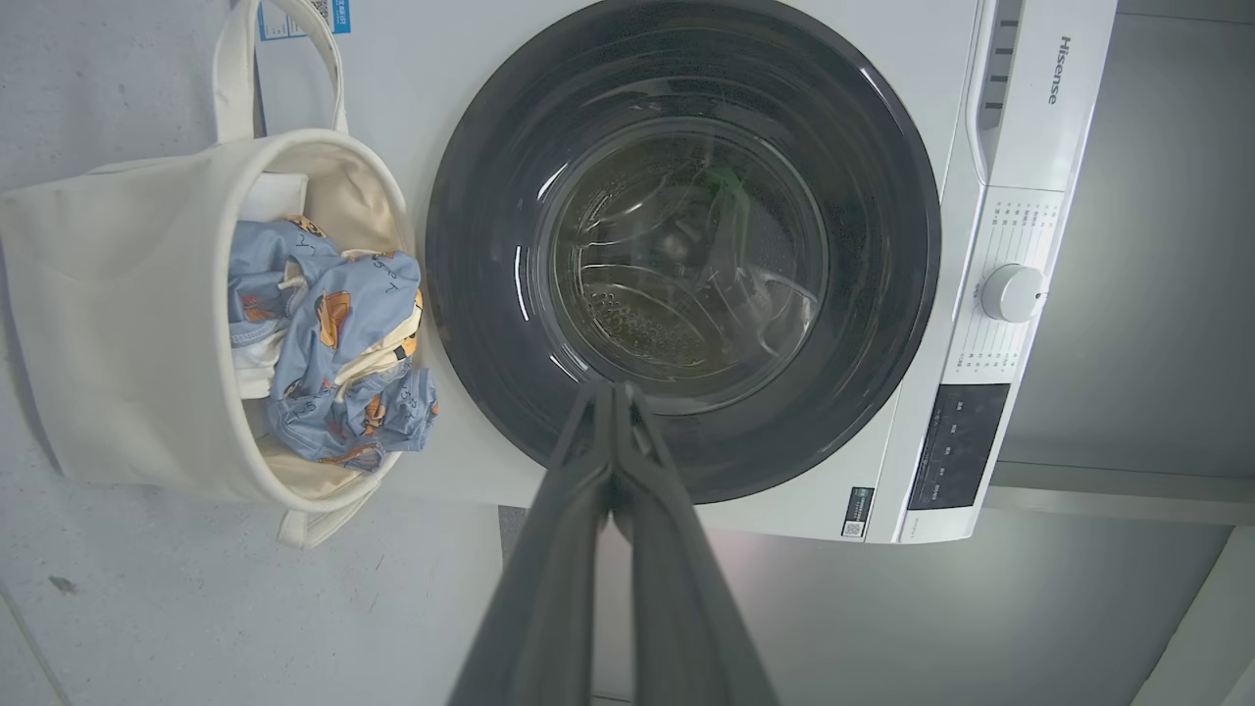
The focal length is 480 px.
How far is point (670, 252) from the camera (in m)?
0.52
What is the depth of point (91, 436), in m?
0.32
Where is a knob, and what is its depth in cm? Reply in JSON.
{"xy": [1013, 295], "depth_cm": 46.9}
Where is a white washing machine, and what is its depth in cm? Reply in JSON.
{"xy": [738, 187], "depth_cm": 48.8}
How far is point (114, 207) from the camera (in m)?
0.29
